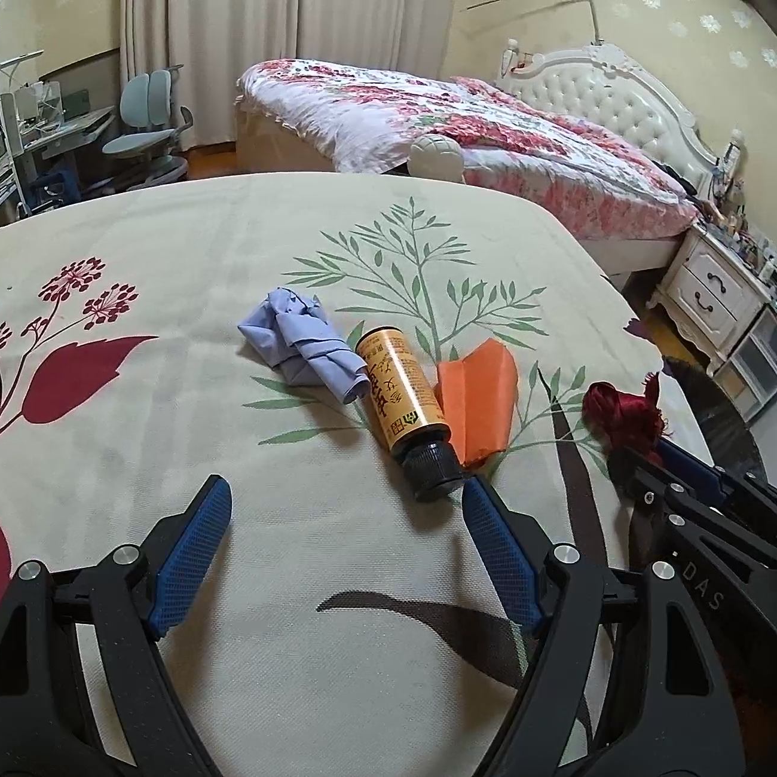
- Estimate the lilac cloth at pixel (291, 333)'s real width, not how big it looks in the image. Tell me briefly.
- In reality, the lilac cloth at pixel (291, 333) is 3.1 centimeters wide.
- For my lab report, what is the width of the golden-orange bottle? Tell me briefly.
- To fit around the golden-orange bottle, the fingers should spread 2.3 centimeters.
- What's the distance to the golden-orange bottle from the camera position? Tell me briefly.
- The z-distance from the camera to the golden-orange bottle is 13.1 centimeters.
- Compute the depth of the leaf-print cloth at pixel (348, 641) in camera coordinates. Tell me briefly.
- The camera is separated from the leaf-print cloth at pixel (348, 641) by 9.9 centimeters.
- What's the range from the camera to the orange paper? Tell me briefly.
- Relative to the camera, the orange paper sits at a depth of 14.8 centimeters.
